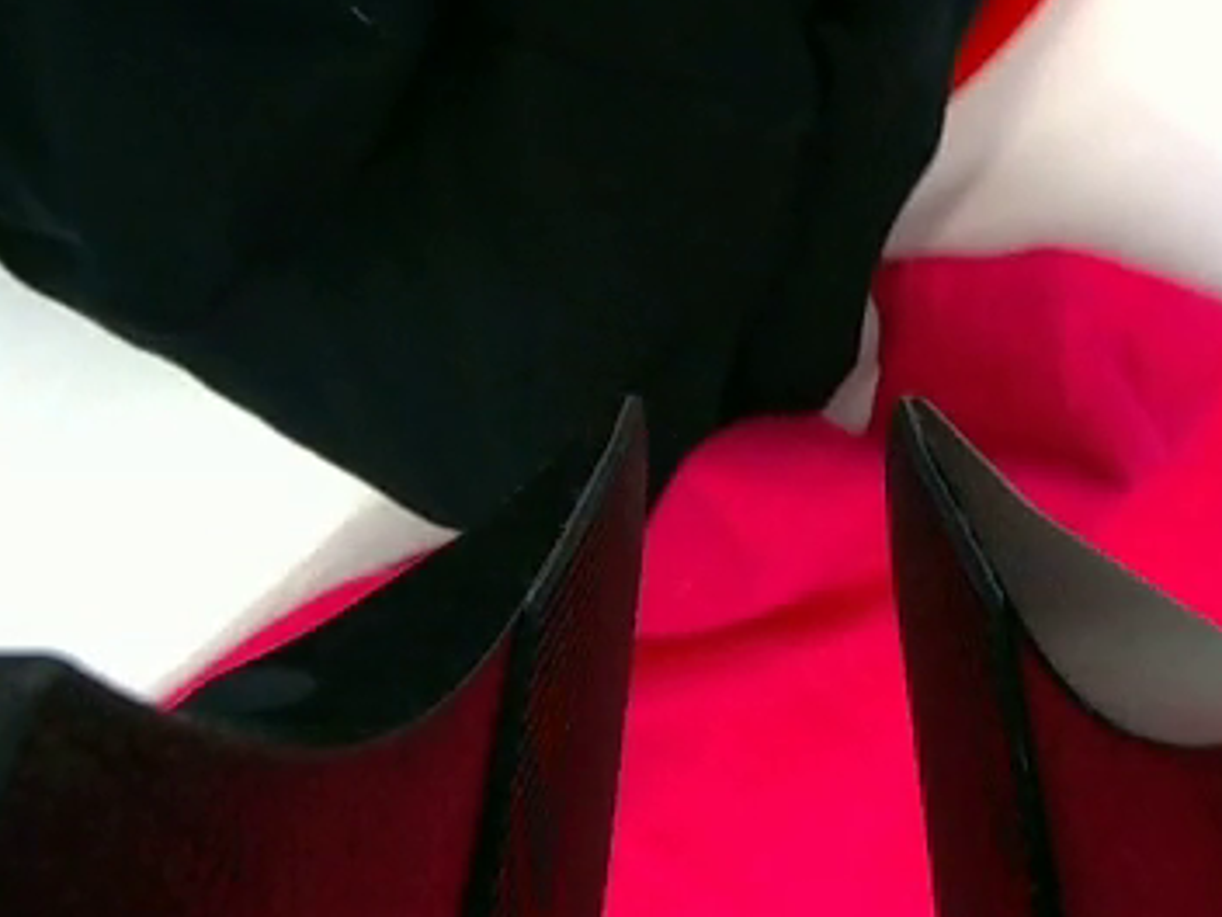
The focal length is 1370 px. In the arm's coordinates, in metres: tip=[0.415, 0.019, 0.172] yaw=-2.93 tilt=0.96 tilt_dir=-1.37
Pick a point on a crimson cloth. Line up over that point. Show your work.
Crimson cloth: at (1147, 408)
Going straight down, the gripper lands at: (758, 419)
Gap right in the picture ≈ 0.076 m
Gap up in the picture ≈ 0.001 m
Picture right, in the arm's axes = (cos(yaw), sin(yaw)) = (cos(-2.93), sin(-2.93)) = (-0.978, -0.210)
Picture up, in the arm's axes = (-sin(yaw), cos(yaw)) = (0.210, -0.978)
Move = gap right × picture right + gap up × picture up = 0.076 × (-0.978, -0.210) + 0.001 × (0.210, -0.978) = (-0.074, -0.017) m
New position = tip + move = (0.415, 0.019) + (-0.074, -0.017) = (0.341, 0.002) m
Length of the move = √((-0.074)² + (-0.017)²) = 0.076 m
Lined up before the move (within 0.02 m)? 0.076 ≥ 0.02, so no
